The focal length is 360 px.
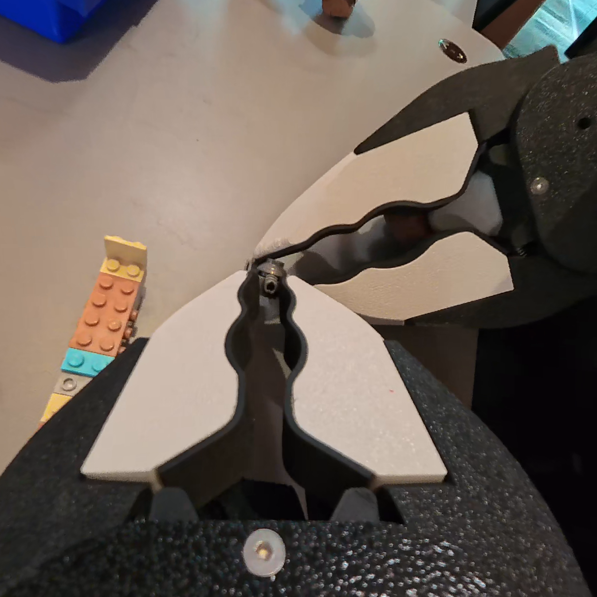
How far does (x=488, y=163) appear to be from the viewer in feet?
0.451

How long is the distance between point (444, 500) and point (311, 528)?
2.4 centimetres

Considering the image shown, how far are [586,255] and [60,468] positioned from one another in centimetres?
16.6

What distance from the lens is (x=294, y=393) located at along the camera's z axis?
7.8 centimetres

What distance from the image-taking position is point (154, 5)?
0.245m

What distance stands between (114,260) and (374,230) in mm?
158

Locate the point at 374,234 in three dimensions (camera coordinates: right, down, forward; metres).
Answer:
(0.047, -0.041, 0.235)

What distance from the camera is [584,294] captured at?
138 millimetres

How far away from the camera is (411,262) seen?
139 millimetres

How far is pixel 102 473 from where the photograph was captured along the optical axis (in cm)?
5.8

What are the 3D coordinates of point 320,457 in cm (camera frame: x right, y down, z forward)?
(0.4, 3.0, 6.6)

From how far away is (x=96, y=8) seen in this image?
0.728ft

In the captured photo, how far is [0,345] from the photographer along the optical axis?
12.8cm

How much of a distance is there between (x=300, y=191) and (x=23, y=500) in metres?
0.203

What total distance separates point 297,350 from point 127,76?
21.1 cm

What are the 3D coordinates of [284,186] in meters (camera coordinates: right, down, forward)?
(-0.010, -0.068, 0.221)

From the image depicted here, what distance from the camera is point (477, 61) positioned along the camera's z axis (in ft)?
1.318
